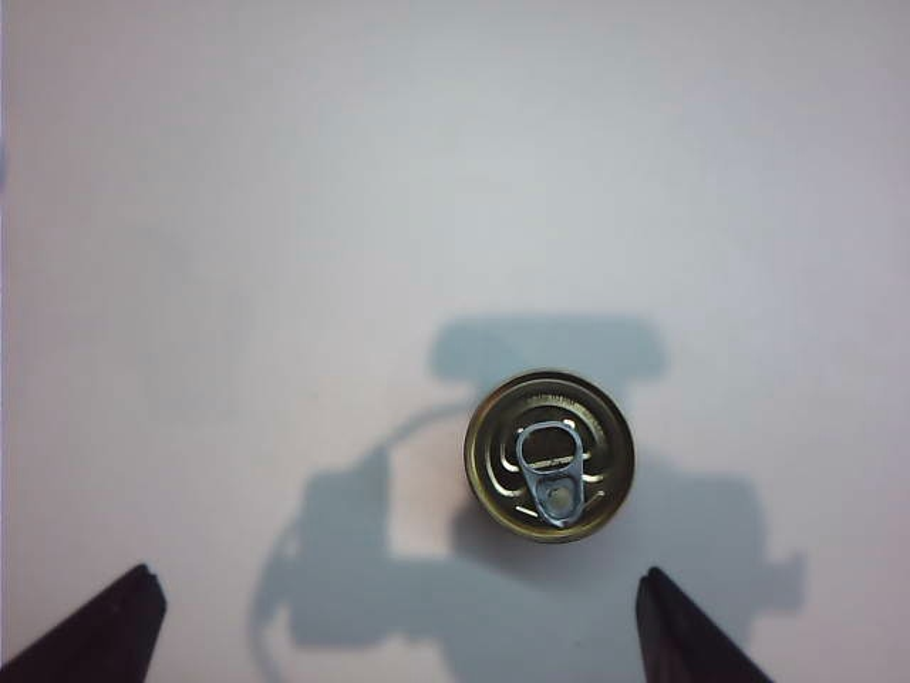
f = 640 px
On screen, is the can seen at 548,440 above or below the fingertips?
above

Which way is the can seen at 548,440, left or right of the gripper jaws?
right

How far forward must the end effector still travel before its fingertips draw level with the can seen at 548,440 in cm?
9.7 cm

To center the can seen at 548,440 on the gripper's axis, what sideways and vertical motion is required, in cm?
3.4 cm right / 5.3 cm down

